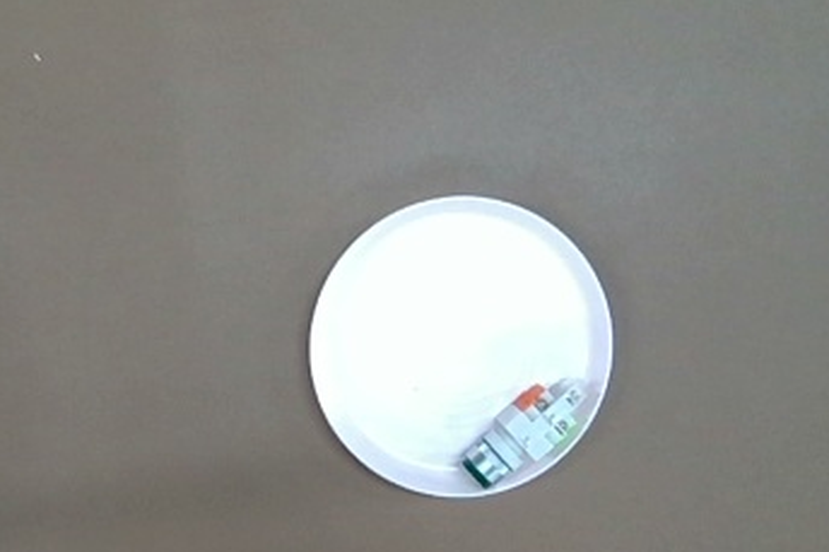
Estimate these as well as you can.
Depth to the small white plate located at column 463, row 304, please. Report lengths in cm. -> 58 cm
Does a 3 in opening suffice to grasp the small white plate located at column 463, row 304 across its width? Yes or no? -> no
